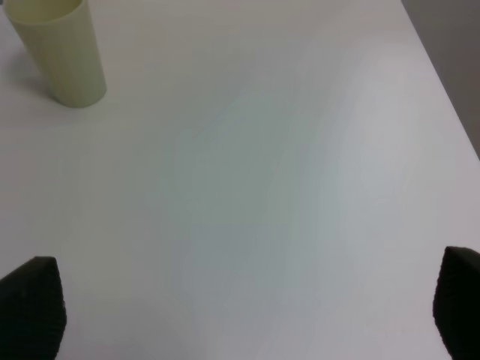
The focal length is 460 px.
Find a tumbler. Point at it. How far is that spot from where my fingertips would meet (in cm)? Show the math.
Where the fingertips would meet: pixel (250, 294), depth ≈ 12.0 cm
Tumbler: pixel (60, 53), depth ≈ 35.8 cm
Forward = object depth - fingertip depth = 35.8 - 12.0 = 23.8 cm
Right of the fingertips ≈ -14.3 cm
Down from the fingertips ≈ -12.8 cm
Total distance = sqrt(forward^2 + right^2 + down^2) = sqrt(23.8^2 + (-14.3)^2 + (-12.8)^2) = 30.6 cm
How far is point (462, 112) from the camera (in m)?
0.869
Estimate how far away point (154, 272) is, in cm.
33.2
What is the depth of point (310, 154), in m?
0.411
